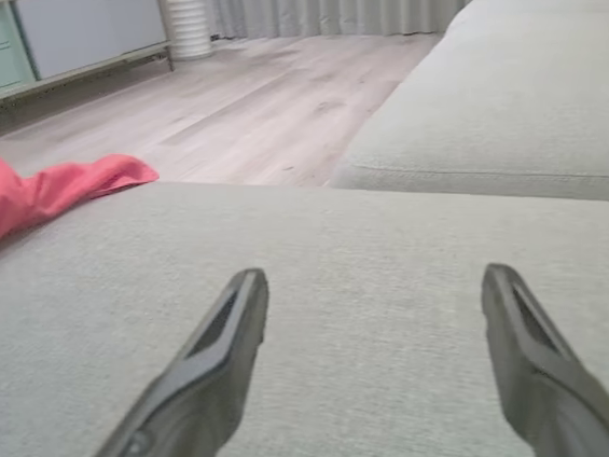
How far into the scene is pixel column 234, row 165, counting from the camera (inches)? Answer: 64.8 in
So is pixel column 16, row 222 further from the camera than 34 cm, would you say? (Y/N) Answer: Y
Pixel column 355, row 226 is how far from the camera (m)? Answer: 0.373 m
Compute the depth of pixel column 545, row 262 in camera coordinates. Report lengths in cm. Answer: 29.9 cm
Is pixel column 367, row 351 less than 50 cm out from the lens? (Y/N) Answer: Y
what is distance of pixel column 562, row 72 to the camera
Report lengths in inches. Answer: 29.5 in
